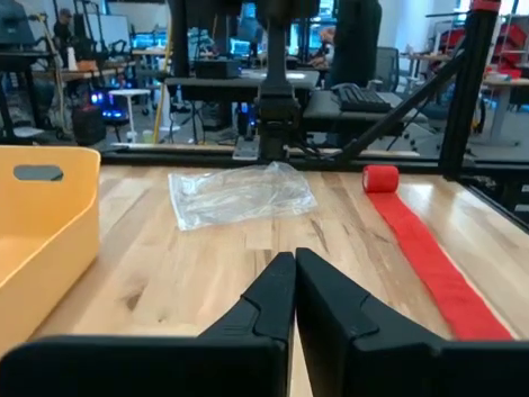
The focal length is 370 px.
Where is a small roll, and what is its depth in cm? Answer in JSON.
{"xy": [379, 178], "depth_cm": 64.7}
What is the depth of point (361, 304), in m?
0.070
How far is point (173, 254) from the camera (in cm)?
44.9
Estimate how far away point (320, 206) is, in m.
0.593
